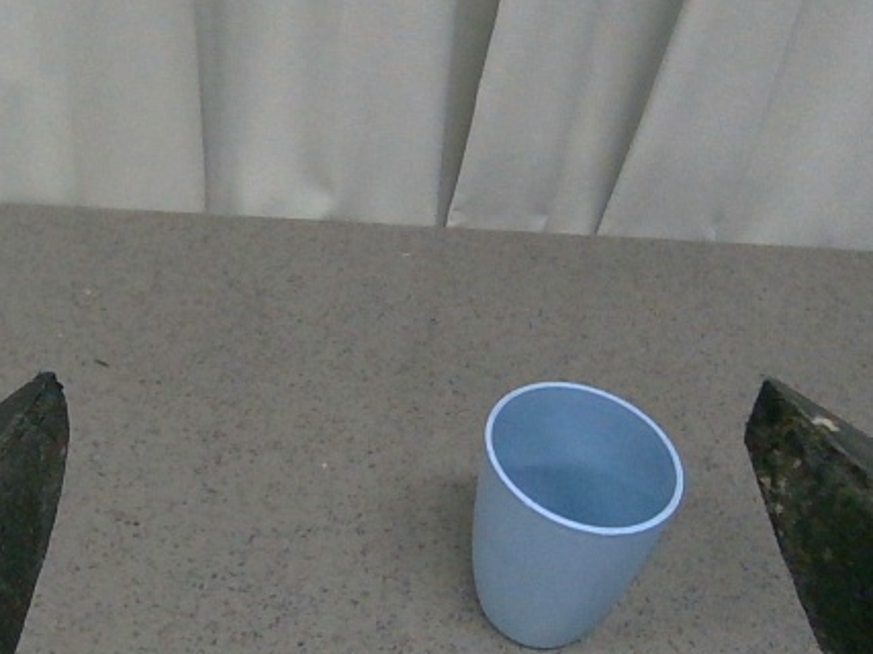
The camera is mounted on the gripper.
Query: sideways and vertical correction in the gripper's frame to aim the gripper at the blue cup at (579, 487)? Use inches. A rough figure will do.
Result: 4 in right and 8 in down
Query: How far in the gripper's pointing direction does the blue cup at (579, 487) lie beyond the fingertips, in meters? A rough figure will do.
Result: 0.20 m
